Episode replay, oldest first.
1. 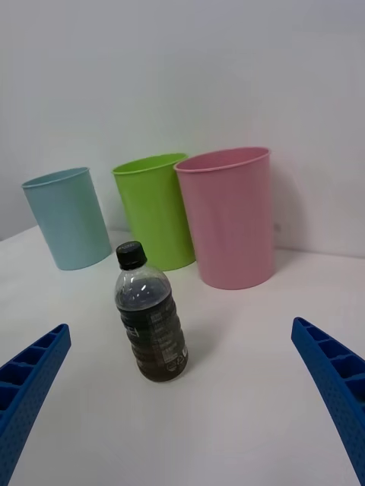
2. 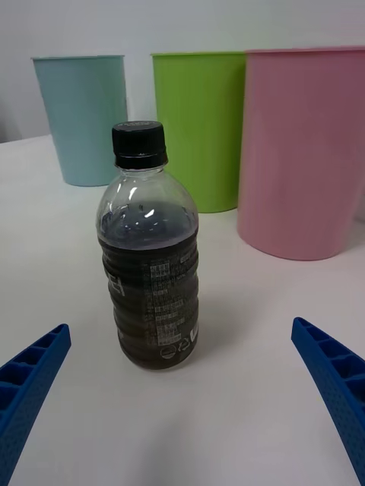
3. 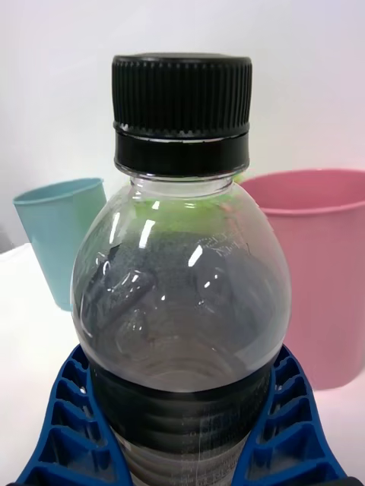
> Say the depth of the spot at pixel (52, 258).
About 53.0 centimeters from the camera.
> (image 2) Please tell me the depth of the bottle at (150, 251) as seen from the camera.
The depth is 17.8 centimeters.
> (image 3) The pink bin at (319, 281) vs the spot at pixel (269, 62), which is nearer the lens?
The pink bin at (319, 281) is the nearer one.
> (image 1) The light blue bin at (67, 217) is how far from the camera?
The depth is 69.0 centimeters.
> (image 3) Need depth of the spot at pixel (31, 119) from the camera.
80.5 centimeters from the camera.
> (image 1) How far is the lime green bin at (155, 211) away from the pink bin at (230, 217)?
They're about 17.0 centimeters apart.
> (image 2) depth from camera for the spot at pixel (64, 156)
Maybe 57.4 centimeters.
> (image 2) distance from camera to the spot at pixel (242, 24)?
Roughly 46.4 centimeters.
